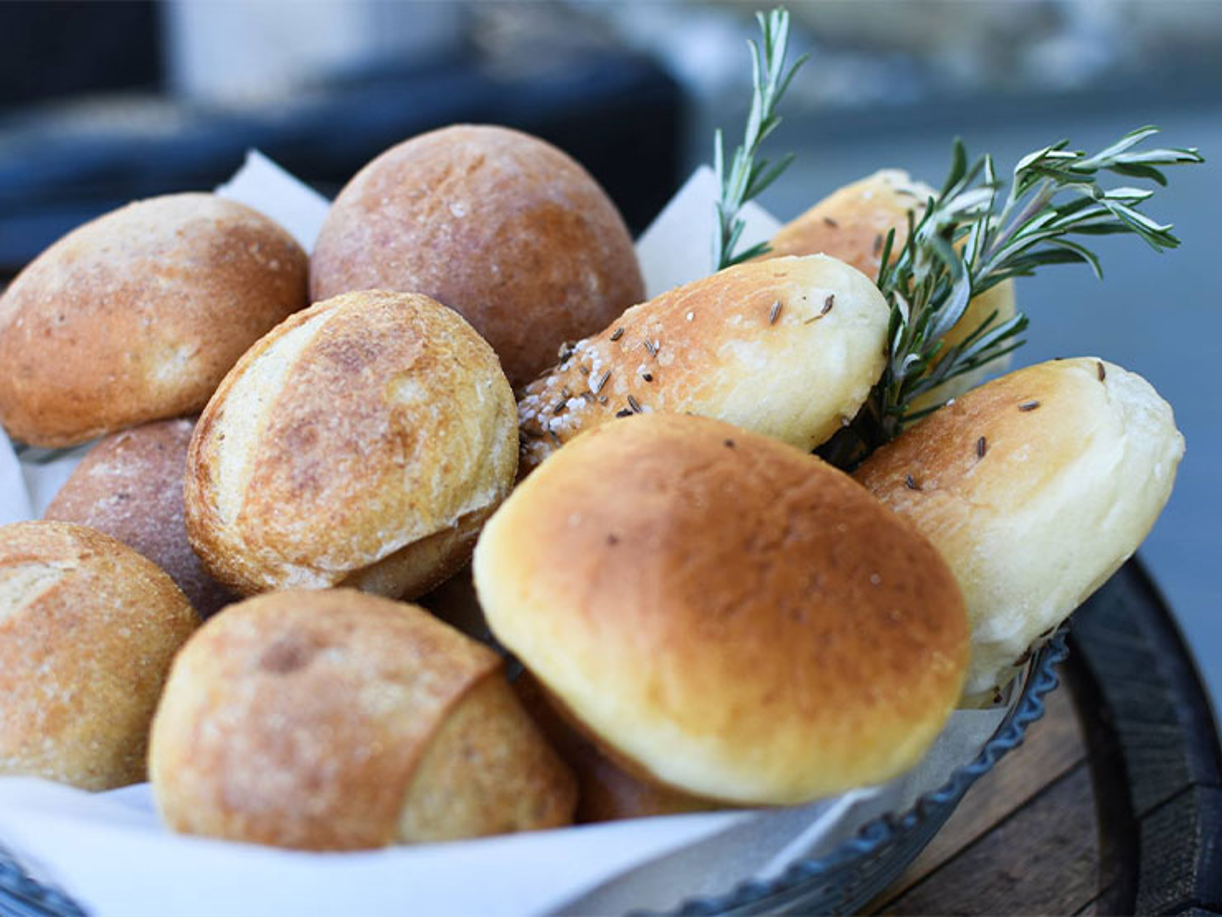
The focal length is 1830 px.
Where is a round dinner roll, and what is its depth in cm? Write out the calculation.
Position in the image: (725, 610)
Edges: (494, 517), (953, 703)
Span in the image = √((953 - 494)² + (703 - 517)²) = 495 px
Real span ≈ 8.5 cm
Distance = focal length × real span / span in the image = 1830 × 8.5 / 495 = 31.4 cm
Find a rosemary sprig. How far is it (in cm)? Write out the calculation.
Position in the image: (988, 256)
Edges: (826, 455), (1153, 128)
Span in the image = √((1153 - 826)² + (455 - 128)²) = 462 px
Real span ≈ 10.0 cm
Distance = focal length × real span / span in the image = 1830 × 10.0 / 462 = 39.6 cm
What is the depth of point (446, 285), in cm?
41.2
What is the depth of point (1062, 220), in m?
0.392
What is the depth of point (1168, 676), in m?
0.430
